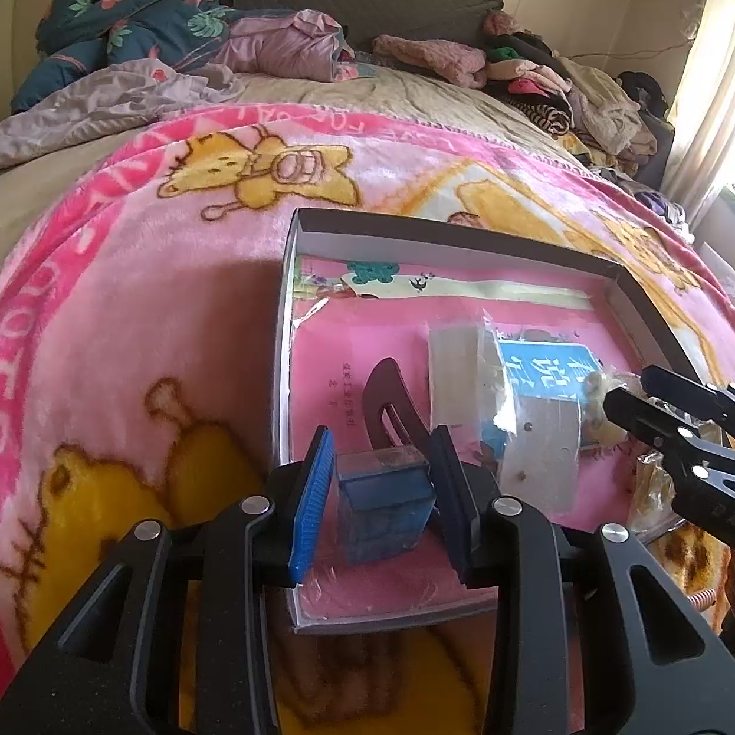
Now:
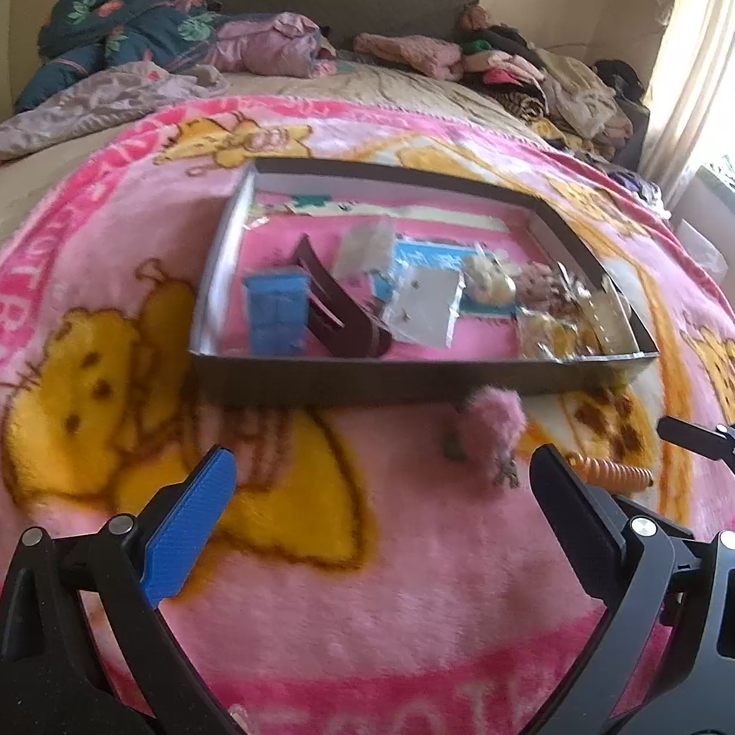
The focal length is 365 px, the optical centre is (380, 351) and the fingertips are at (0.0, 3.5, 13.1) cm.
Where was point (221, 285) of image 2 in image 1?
[283, 445]
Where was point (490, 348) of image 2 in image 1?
[600, 493]
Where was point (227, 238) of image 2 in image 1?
[281, 361]
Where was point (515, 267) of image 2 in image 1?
[615, 374]
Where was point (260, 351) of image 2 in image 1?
[358, 557]
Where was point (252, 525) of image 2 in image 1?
out of view
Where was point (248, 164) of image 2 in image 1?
[288, 215]
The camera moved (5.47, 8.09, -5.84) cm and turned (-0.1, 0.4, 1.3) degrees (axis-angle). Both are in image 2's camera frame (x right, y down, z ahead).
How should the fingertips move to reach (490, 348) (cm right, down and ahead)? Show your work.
In image 1: (600, 493)
Lens distortion: too large to triangulate
Depth ≈ 22.9 cm
Right of the camera ≈ 7.1 cm
Down from the camera ≈ -0.2 cm
From the fingertips = (right, down, depth) - fingertips = (7.1, -0.2, 22.9) - (0.0, 3.5, 13.1) = (7.1, -3.7, 9.8) cm
Would the fingertips close on that exact spot? no
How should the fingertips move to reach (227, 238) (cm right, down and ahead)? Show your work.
In image 1: (281, 361)
Lens distortion: too large to triangulate
Depth ≈ 21.4 cm
Right of the camera ≈ -9.9 cm
Down from the camera ≈ -7.4 cm
From the fingertips = (right, down, depth) - fingertips = (-9.9, -7.4, 21.4) - (0.0, 3.5, 13.1) = (-9.9, -10.9, 8.3) cm
Would the fingertips close on that exact spot? no
